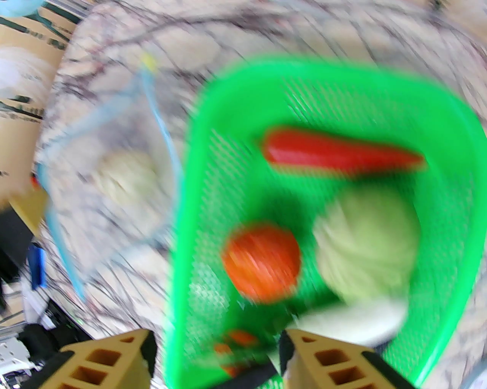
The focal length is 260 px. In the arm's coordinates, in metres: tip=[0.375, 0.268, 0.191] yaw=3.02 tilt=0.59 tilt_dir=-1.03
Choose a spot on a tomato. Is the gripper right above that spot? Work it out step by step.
Tomato: pixel (261, 255)
Going straight down, the gripper lands at: (278, 252)
Error right in the picture ≈ -0.015 m
Error up in the picture ≈ -0.004 m
Picture right, in the arm's axes = (cos(yaw), sin(yaw)) = (cos(3.02), sin(3.02)) = (-0.993, 0.121)
Picture up, in the arm's axes = (-sin(yaw), cos(yaw)) = (-0.121, -0.993)
Move = error right × picture right + error up × picture up = -0.015 × (-0.993, 0.121) + (-0.004) × (-0.121, -0.993) = (0.015, 0.002) m
Goal = tip + move = (0.375, 0.268) + (0.015, 0.002) = (0.390, 0.270) m
Length of the move = √(0.015² + 0.002²) = 0.015 m
Lined up (within 0.02 m)? 0.015 < 0.02, so yes
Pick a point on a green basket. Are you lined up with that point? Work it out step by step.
Green basket: pixel (232, 188)
Going straight down, the gripper lands at: (278, 252)
Error right in the picture ≈ -0.051 m
Error up in the picture ≈ 0.052 m
Picture right, in the arm's axes = (cos(yaw), sin(yaw)) = (cos(3.02), sin(3.02)) = (-0.993, 0.121)
Picture up, in the arm's axes = (-sin(yaw), cos(yaw)) = (-0.121, -0.993)
Move = error right × picture right + error up × picture up = -0.051 × (-0.993, 0.121) + 0.052 × (-0.121, -0.993) = (0.044, -0.058) m
Goal = tip + move = (0.375, 0.268) + (0.044, -0.058) = (0.419, 0.210) m
Length of the move = √(0.044² + (-0.058)²) = 0.073 m
Lined up (within 0.02 m)? 0.073 ≥ 0.02, so no
